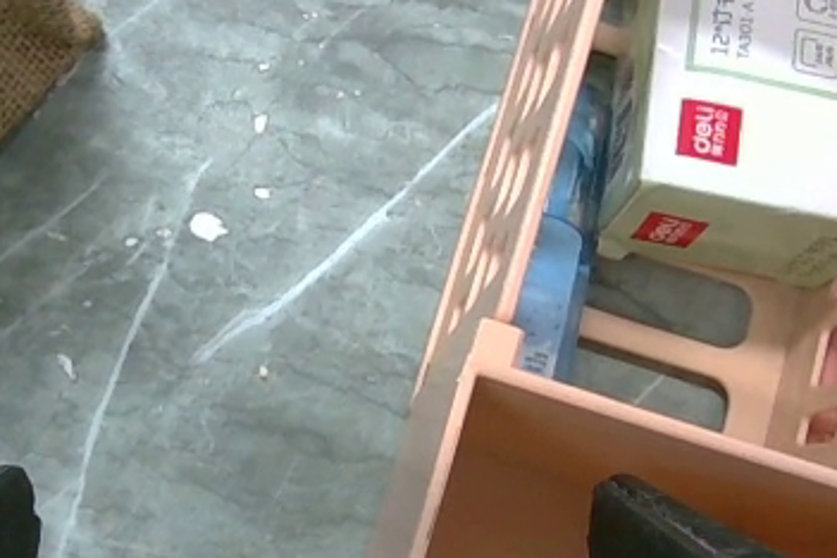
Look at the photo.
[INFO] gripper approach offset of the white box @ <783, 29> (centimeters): 10
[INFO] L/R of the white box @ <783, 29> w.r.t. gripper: right
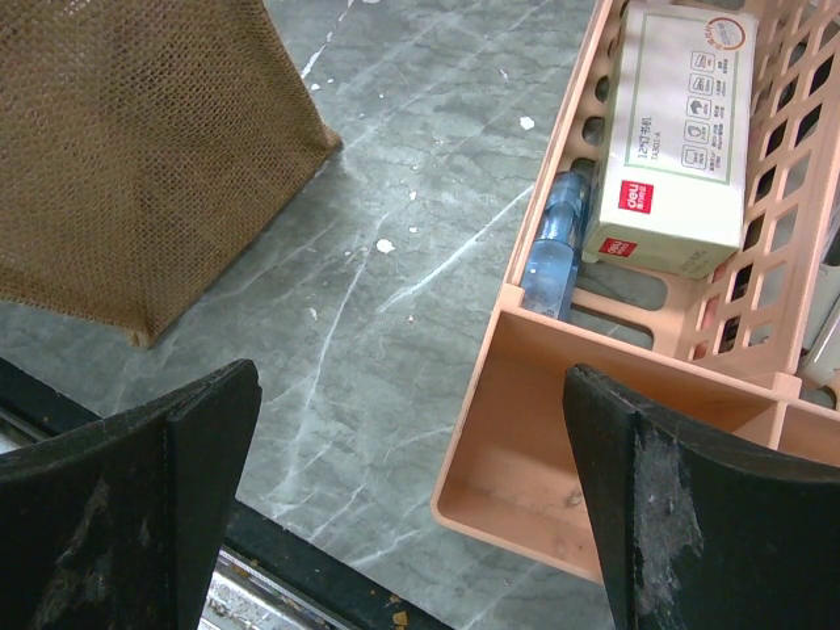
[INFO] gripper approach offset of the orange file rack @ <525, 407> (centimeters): 3
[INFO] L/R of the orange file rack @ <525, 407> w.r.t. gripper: right
